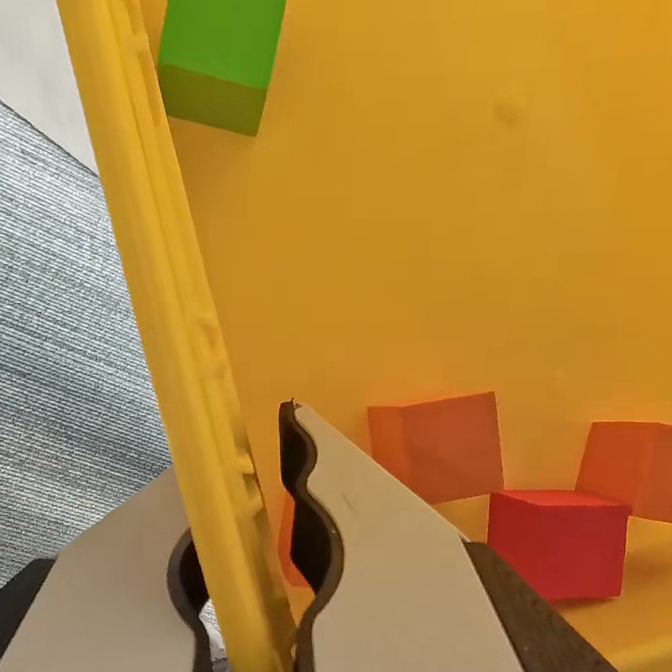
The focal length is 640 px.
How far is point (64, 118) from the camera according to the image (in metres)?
1.001

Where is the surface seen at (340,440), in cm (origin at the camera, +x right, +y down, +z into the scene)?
(0.0, 2.1, 12.0)

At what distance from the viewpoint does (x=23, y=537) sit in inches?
35.23

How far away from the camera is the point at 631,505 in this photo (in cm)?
17.7

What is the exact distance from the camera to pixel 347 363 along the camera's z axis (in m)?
0.183

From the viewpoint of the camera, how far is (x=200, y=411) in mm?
83

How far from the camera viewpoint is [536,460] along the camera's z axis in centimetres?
19.3

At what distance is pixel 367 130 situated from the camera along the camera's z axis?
0.634 ft

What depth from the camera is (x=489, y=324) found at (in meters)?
0.197

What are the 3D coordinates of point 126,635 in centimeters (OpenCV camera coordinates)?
(-2.6, 3.8, 7.2)

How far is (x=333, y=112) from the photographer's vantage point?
191 millimetres
